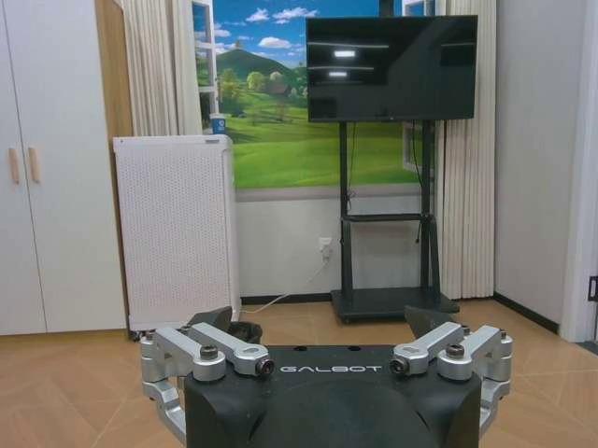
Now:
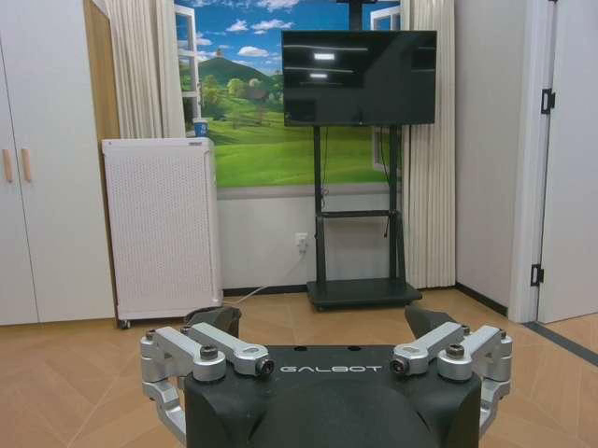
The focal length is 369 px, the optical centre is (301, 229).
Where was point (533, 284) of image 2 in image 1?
[590, 298]
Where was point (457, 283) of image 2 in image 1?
[495, 293]
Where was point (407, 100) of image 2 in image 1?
[444, 92]
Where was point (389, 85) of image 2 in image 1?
[423, 76]
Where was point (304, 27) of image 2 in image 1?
[330, 15]
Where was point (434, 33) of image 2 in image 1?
[474, 17]
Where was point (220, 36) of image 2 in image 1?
[240, 27]
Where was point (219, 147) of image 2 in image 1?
[237, 146]
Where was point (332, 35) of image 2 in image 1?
[360, 22]
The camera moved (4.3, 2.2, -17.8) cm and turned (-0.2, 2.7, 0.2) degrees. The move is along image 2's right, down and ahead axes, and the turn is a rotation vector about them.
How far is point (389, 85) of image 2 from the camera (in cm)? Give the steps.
Match in image 1: (423, 76)
Lens distortion: small
With the camera's turn undone = (423, 76) rotated by (0.2, -2.7, -0.2) degrees = (404, 76)
Parallax in x = 404 - 389 = 15 px
Pixels from centre = 404 - 301 = 103 px
Depth = (focal length · move right - pixels from centre · move ahead) / parallax = (369 · 4.3 - 103 · (-17.8)) / 15 = (1586.7 - (-1833.4)) / 15 = 3420.1 / 15 = 228.0 cm
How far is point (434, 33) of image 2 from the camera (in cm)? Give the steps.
Match in image 1: (474, 17)
Lens distortion: small
With the camera's turn undone = (474, 17) rotated by (0.2, -2.7, -0.2) degrees = (453, 19)
Parallax in x = 453 - 434 = 19 px
Pixels from centre = 453 - 301 = 152 px
Depth = (focal length · move right - pixels from centre · move ahead) / parallax = (369 · 4.3 - 152 · (-17.8)) / 19 = (1586.7 - (-2705.6)) / 19 = 4292.3 / 19 = 225.9 cm
